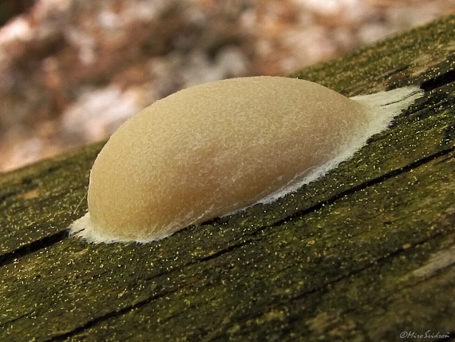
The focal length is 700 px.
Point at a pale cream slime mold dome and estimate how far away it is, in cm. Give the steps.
Location: (223, 151)
Endpoints: (70, 228), (417, 89)
Apparent span = sqrt((417 - 70)**2 + (228 - 89)**2) = 374 px
Actual span ~ 6.2 cm
Distance from the camera = focal length * actual span / apparent span = 700 * 6.2 / 374 = 11.6 cm
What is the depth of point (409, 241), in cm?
9.7
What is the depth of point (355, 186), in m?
0.110
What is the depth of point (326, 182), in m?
0.113
